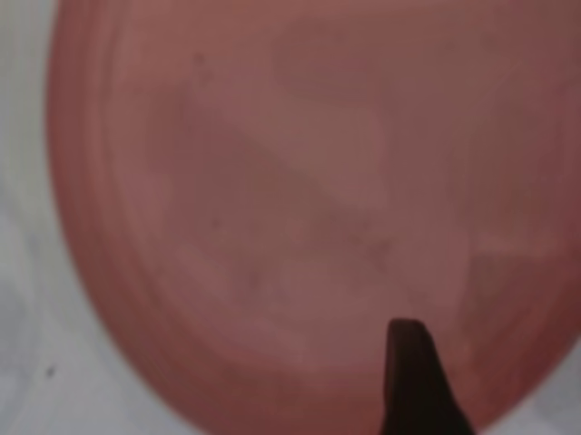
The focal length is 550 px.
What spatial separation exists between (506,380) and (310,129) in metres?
0.094

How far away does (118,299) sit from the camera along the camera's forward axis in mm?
237

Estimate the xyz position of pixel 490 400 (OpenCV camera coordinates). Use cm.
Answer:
(5.8, 5.1, 15.8)

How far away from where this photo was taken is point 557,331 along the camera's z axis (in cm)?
14.5

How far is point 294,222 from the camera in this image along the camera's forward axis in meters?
0.186

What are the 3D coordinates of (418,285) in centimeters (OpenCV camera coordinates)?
(3.9, 1.9, 16.4)

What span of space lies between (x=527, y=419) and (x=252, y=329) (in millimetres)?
94

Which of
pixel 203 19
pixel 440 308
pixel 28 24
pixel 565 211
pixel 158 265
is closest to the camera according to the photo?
pixel 565 211

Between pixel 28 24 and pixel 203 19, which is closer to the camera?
pixel 203 19

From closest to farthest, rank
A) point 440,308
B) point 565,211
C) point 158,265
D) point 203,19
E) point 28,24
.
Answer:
point 565,211 < point 440,308 < point 203,19 < point 158,265 < point 28,24

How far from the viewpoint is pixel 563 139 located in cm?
13.7

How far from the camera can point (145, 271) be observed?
0.229 m

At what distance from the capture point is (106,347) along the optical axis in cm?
25.7

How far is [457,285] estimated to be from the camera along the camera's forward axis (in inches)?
6.22

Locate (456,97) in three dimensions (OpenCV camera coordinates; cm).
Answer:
(4.6, -3.4, 15.1)

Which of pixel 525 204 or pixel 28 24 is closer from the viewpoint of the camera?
pixel 525 204

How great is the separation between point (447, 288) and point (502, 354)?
0.023 m

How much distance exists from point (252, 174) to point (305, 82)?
3.7 centimetres

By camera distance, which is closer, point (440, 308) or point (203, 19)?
point (440, 308)

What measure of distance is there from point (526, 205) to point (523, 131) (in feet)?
0.062

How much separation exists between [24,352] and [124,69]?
6.66 inches

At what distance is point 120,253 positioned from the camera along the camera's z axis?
0.760 feet

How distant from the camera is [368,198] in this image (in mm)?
169
